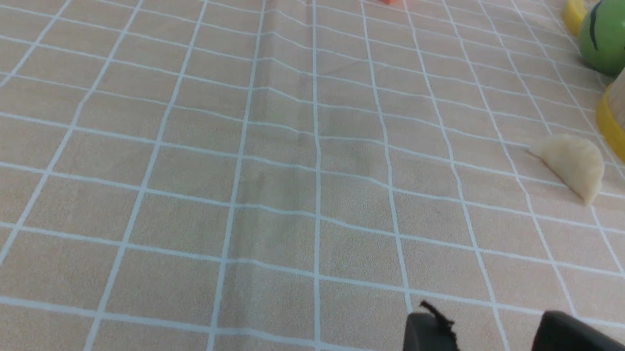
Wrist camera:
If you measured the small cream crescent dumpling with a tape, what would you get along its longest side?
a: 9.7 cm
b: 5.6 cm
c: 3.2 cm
b: 5.6 cm
